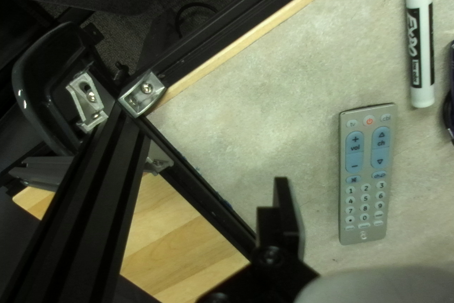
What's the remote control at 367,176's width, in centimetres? 4.9 centimetres
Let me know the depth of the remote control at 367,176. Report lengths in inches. 13.3 inches
